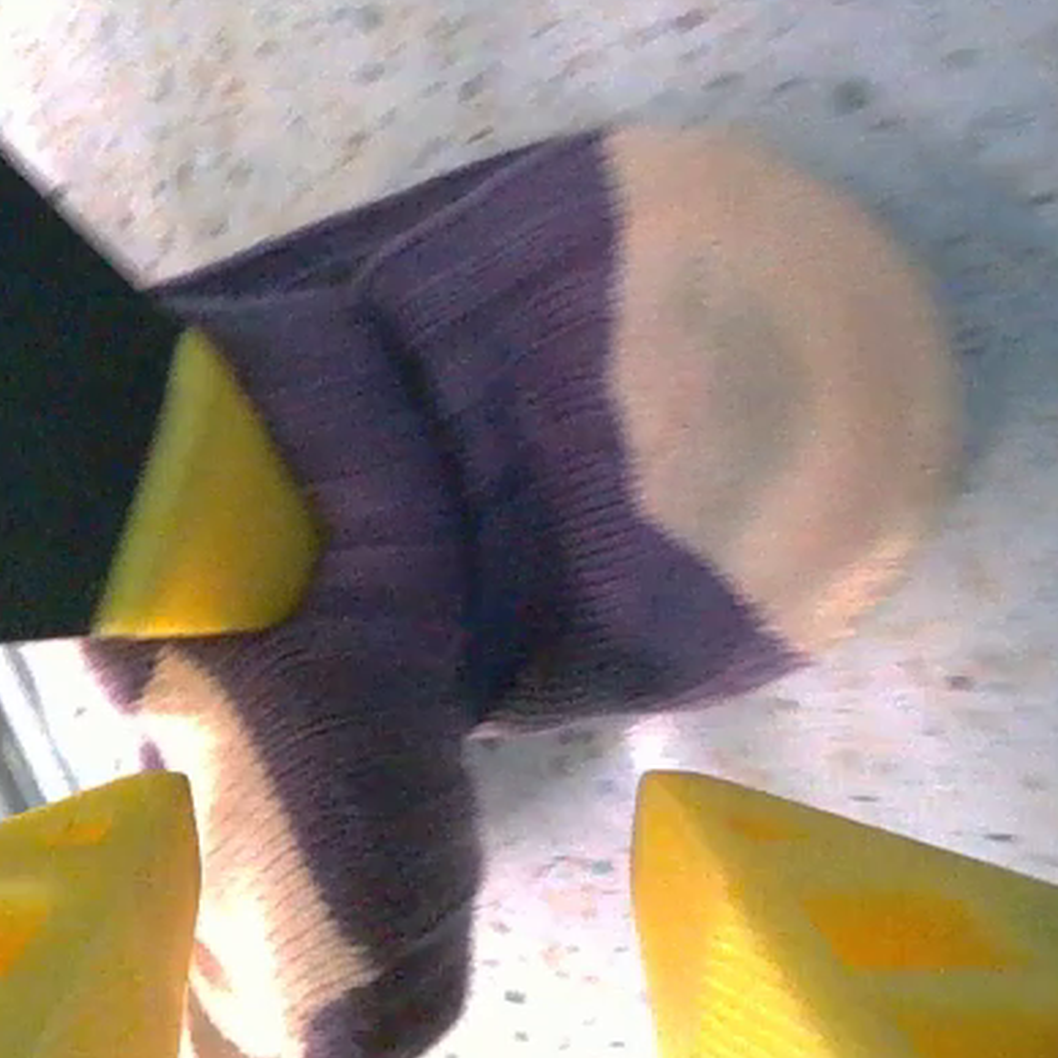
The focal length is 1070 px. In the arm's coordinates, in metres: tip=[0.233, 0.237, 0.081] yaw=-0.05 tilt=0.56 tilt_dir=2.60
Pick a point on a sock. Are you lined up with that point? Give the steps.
Sock: at (603, 394)
Where the gripper would land: (620, 612)
Gap right in the picture ≈ -0.004 m
Gap up in the picture ≈ 0.029 m
Picture right, in the arm's axes = (cos(yaw), sin(yaw)) = (cos(-0.05), sin(-0.05)) = (0.999, -0.050)
Picture up, in the arm's axes = (-sin(yaw), cos(yaw)) = (0.050, 0.999)
Move = gap right * picture right + gap up * picture up = -0.004 * (0.999, -0.050) + 0.029 * (0.050, 0.999) = (-0.003, 0.029) m
New position = tip + move = (0.233, 0.237) + (-0.003, 0.029) = (0.230, 0.266) m
Length of the move = sqrt((-0.003)^2 + 0.029^2) = 0.029 m
Lined up (within 0.02 m)? 0.029 >= 0.02, so no
